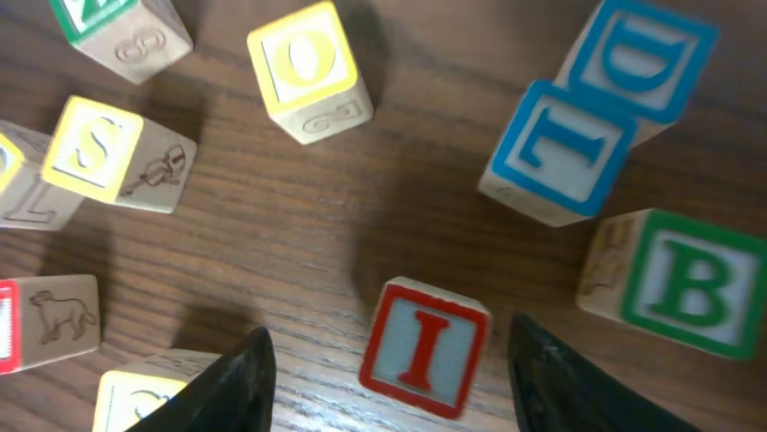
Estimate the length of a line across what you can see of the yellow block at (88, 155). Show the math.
Real span ≈ 3.0 cm
Edges: (76, 191), (107, 104)
Span in pixels = √((107 − 76)² + (191 − 104)²) = 92 px
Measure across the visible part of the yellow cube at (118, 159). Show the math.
Real span ≈ 2.9 cm
Edges: (104, 202), (134, 114)
Span in pixels = √((134 − 104)² + (202 − 114)²) = 93 px
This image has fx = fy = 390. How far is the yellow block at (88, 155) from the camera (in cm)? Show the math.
Depth = focal length × real span ÷ span in pixels = 390 × 3.0 ÷ 92 = 12.7 cm
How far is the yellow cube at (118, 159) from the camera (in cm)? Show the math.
Depth = focal length × real span ÷ span in pixels = 390 × 2.9 ÷ 93 = 12.2 cm
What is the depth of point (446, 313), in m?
0.103
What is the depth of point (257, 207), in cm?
14.7
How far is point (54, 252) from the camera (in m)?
0.157
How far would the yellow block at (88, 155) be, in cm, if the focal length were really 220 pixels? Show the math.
Depth = focal length × real span ÷ span in pixels = 220 × 3.0 ÷ 92 = 7.2 cm
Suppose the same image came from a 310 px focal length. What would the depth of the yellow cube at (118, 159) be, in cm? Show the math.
Depth = focal length × real span ÷ span in pixels = 310 × 2.9 ÷ 93 = 9.7 cm
